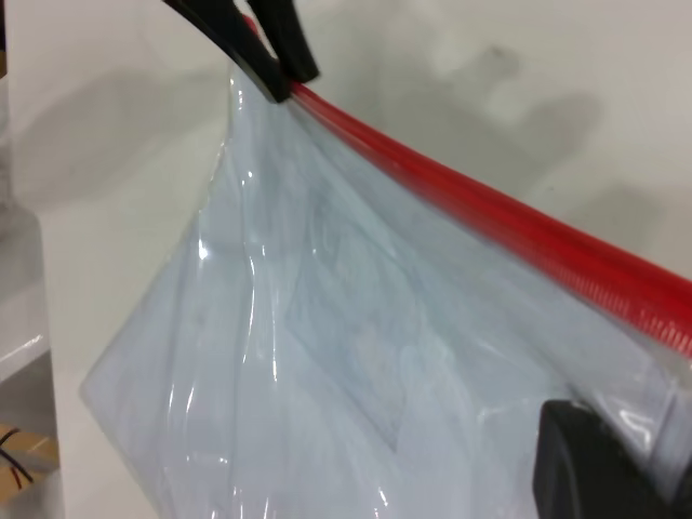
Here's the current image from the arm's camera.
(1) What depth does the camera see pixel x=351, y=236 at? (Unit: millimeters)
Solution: The depth is 326 mm.
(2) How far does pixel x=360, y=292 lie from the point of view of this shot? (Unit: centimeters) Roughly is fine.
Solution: It's 31 cm away.
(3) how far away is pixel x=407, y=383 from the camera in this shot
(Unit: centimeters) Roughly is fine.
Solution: The depth is 28 cm.
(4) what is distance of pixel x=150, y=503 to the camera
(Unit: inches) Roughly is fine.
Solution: I'd estimate 13 in.
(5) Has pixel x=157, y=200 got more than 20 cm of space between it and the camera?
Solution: Yep
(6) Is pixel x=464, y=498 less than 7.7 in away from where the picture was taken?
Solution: Nope
